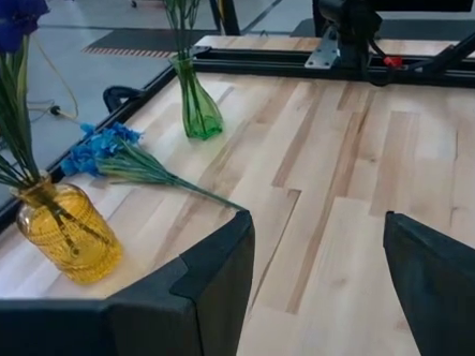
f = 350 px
Compared with the spot now at the image centre, does the yellow vase slip out of the picture later or earlier when the camera turns left?
=> Later.
If a sonar at the camera pinged, whose echo would come back first, the purple flower at (15, 11) or the yellow vase?
=> The purple flower.
Suppose a cable pulls the purple flower at (15, 11) and the yellow vase toward the lens at the same speed. Does the purple flower at (15, 11) arrive first?
=> Yes.
If y increases upward from the bottom of the image, is the y of the purple flower at (15, 11) minus the y of the yellow vase positive or negative?
=> Positive.
Would it be wrong to say the purple flower at (15, 11) is in the right half of the picture?
=> Yes.
